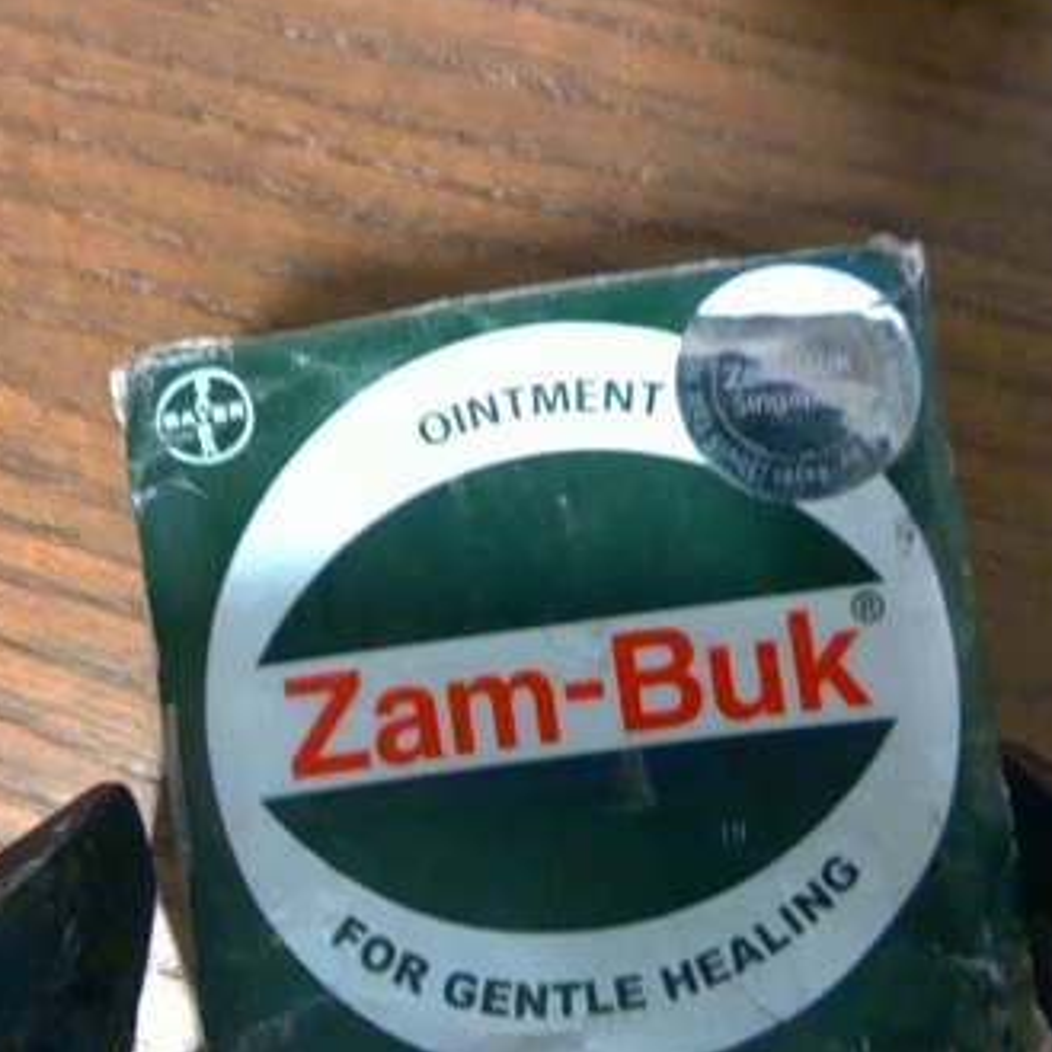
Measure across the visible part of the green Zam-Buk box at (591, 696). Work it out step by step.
Actual size ≈ 5.8 cm
Endpoints: (170, 753), (972, 646)
Size in the image = √((972 - 170)² + (753 - 646)²) = 809 px
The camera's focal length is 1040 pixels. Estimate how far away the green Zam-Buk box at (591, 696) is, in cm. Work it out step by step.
Distance from the camera = focal length · actual size / size in the image = 1040 · 5.8 / 809 = 7.5 cm
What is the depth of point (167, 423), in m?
0.076
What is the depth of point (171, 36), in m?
0.107
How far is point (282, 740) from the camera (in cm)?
7.4
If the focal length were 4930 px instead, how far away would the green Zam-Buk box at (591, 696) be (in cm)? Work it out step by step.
Distance from the camera = focal length · actual size / size in the image = 4930 · 5.8 / 809 = 35.3 cm
